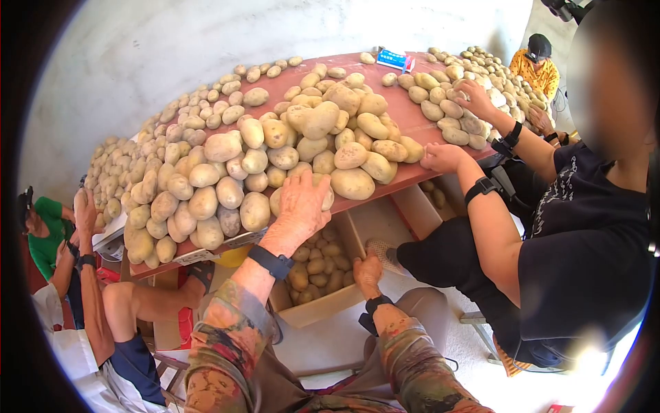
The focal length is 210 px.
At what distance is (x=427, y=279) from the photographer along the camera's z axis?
47.7 cm

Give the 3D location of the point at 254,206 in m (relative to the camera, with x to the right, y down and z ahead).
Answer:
(-0.157, 0.008, 0.363)

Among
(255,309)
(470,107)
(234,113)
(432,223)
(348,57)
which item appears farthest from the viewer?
(348,57)

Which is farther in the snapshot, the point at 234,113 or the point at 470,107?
the point at 234,113

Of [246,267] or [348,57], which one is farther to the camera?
[348,57]

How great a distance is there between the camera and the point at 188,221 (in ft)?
1.063

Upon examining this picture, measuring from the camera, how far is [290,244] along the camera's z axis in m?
0.308

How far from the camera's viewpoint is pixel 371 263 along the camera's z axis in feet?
1.644

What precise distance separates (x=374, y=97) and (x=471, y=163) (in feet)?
0.854

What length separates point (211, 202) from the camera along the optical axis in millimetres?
322

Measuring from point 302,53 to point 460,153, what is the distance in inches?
32.09

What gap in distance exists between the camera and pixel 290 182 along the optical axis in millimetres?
381

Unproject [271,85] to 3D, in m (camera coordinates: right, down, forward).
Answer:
(-0.273, -0.455, 0.707)

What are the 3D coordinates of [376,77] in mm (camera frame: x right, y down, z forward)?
(141, -494, 729)

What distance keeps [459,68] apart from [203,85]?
1.047 m

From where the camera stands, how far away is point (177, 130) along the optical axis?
18.33 inches

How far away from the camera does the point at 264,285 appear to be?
268mm

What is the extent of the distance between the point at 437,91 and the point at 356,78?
0.842ft

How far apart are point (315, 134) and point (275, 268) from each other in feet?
0.803

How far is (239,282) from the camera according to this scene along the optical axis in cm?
25.0

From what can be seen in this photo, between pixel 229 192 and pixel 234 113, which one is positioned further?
pixel 234 113

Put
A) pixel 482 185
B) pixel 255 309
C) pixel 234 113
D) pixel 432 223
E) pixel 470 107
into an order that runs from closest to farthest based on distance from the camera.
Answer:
pixel 255 309 → pixel 482 185 → pixel 470 107 → pixel 234 113 → pixel 432 223

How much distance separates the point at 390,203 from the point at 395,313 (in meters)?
0.614
